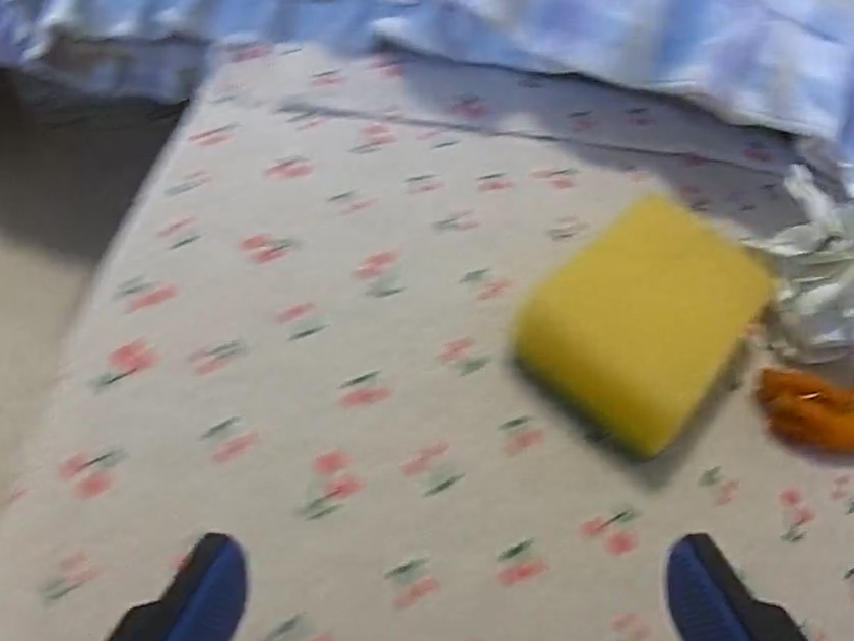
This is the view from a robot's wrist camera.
Prompt: Give your best guess for how wide the yellow sponge is.
a. 1.3 cm
b. 5.7 cm
c. 2.7 cm
Response: b. 5.7 cm

